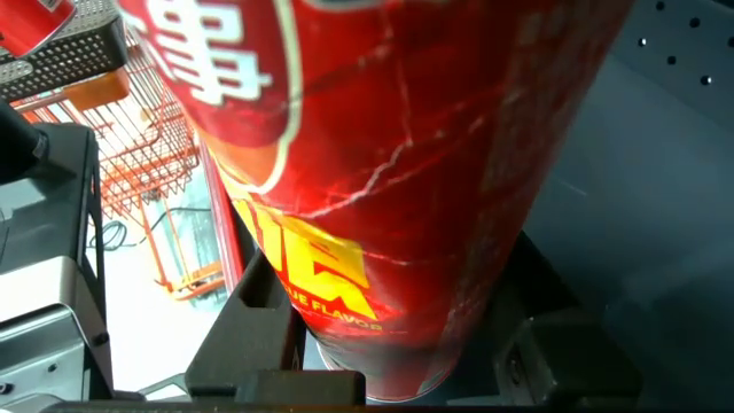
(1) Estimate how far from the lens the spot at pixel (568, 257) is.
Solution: ~20.5 cm
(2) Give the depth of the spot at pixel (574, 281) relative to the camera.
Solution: ~19.7 cm
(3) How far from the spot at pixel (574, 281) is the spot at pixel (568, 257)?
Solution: ~1.4 cm
